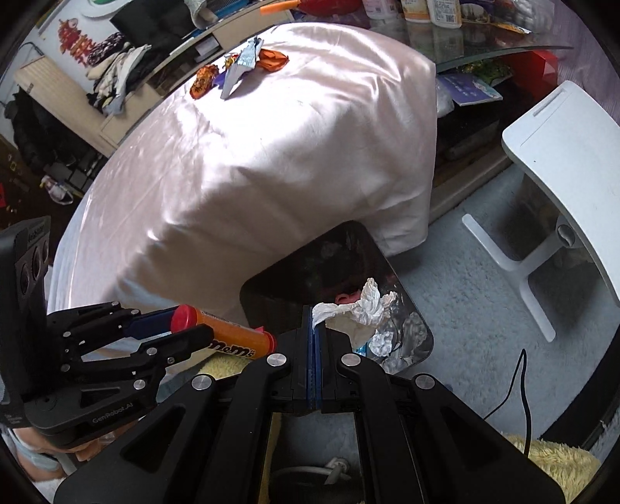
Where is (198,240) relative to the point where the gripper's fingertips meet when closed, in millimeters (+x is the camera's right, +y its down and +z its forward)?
(-108, -51, 83)

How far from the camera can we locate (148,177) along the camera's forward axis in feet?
0.830

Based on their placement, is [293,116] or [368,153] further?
[368,153]

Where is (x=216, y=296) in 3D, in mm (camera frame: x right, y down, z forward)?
(-123, 54, 297)

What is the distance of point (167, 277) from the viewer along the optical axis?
227mm

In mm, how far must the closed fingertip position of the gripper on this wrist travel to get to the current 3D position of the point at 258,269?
194

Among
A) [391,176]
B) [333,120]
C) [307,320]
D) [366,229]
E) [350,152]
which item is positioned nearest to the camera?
[307,320]

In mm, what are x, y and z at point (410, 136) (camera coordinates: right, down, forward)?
(99, -116, 198)

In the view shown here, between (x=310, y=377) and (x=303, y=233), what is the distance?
21.8 centimetres

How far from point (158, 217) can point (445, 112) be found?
0.413 m

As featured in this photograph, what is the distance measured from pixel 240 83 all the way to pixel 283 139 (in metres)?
0.190

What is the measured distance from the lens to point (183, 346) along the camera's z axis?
0.125 metres

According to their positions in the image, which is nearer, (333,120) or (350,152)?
(333,120)

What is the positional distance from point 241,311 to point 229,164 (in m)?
0.238

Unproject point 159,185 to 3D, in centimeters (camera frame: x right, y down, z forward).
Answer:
(-17.3, -8.0, 22.6)

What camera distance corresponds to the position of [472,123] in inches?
12.01

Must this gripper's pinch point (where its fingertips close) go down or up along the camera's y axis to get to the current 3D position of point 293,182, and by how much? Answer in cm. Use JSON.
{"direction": "up", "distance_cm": 10.2}

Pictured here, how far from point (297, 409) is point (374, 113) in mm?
212

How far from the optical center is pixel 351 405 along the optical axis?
66mm

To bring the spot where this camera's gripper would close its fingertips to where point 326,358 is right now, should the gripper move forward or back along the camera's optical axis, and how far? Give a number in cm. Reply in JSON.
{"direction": "back", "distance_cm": 4.5}

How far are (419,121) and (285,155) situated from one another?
5.36 inches

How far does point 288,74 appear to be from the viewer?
8.72 inches

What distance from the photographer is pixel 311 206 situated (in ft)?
0.805

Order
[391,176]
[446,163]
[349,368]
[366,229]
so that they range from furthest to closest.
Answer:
[446,163]
[366,229]
[391,176]
[349,368]

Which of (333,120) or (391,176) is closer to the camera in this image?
(333,120)

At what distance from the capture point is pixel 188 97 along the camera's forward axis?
0.345 m

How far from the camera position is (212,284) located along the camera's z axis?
27.7 cm
